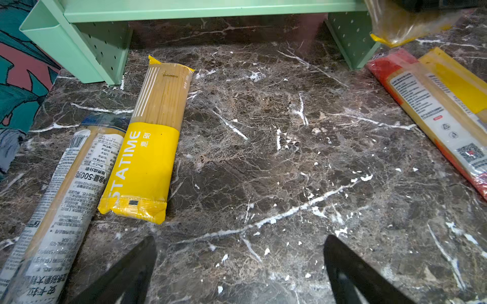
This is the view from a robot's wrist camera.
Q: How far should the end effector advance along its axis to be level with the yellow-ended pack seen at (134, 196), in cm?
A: Approximately 10.8 cm.
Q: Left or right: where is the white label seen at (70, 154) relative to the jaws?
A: Left.
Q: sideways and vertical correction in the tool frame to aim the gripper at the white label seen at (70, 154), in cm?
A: Left: 23.3 cm, down: 2.9 cm.
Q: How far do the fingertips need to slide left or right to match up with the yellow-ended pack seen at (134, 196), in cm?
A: Left: 13.0 cm.
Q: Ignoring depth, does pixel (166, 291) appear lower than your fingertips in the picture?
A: Yes.
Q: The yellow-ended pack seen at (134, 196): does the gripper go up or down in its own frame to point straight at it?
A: Down.
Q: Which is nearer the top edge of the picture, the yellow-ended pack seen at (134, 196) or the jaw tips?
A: The yellow-ended pack seen at (134, 196).
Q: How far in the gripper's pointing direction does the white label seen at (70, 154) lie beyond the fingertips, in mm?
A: Approximately 151 mm.
